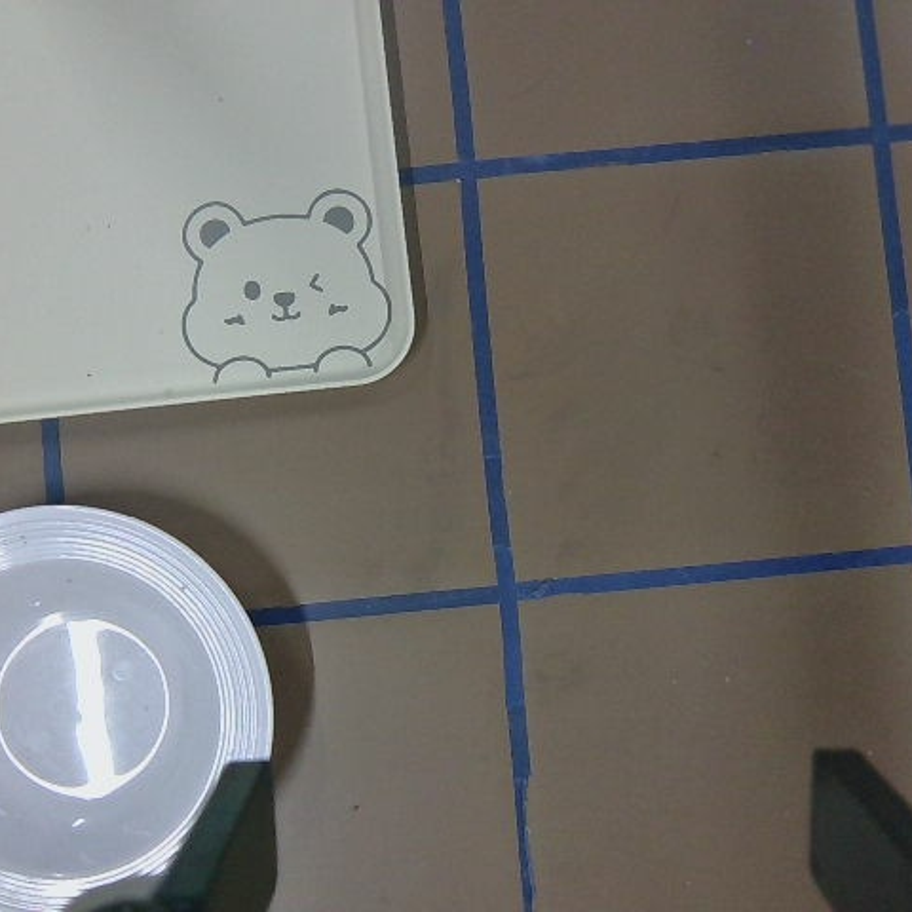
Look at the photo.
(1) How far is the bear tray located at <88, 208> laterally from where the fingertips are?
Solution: The horizontal offset in the image from the tool tip to the bear tray located at <88, 208> is 8.9 in left.
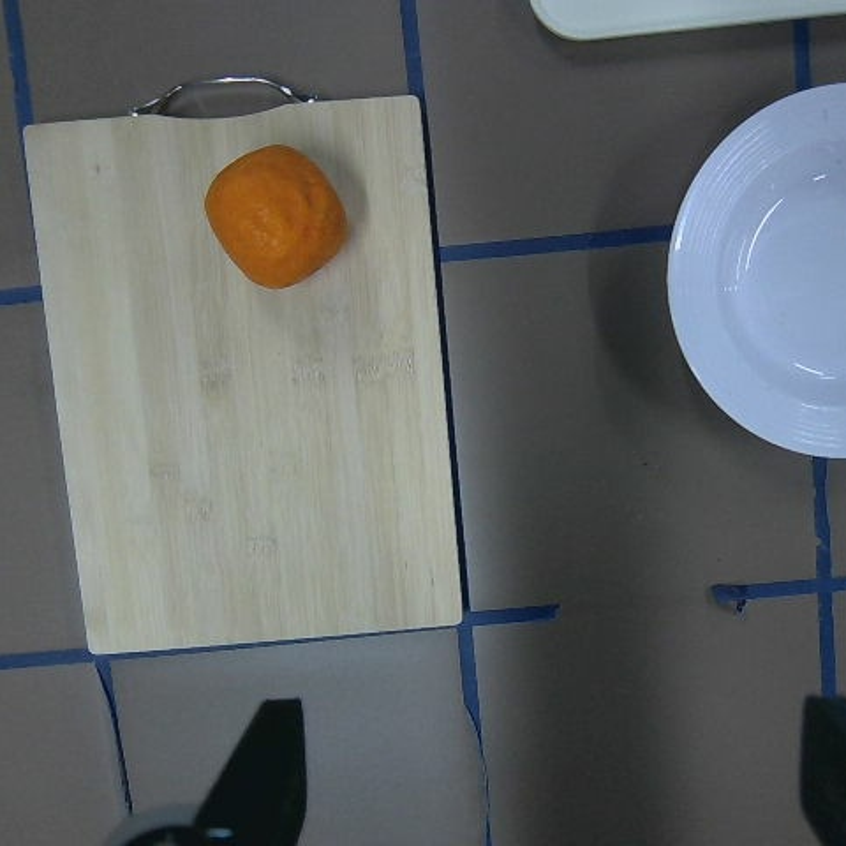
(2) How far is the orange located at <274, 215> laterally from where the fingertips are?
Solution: The horizontal offset in the image from the tool tip to the orange located at <274, 215> is 4.9 in left.
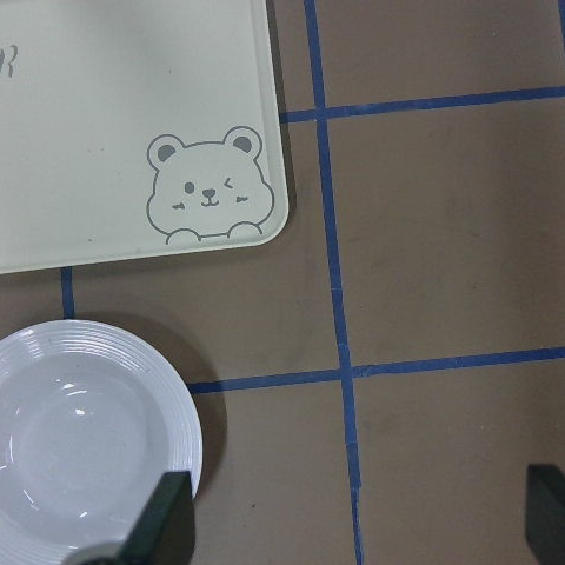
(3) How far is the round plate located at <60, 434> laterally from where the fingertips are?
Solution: The horizontal offset in the image from the tool tip to the round plate located at <60, 434> is 9.5 in left.
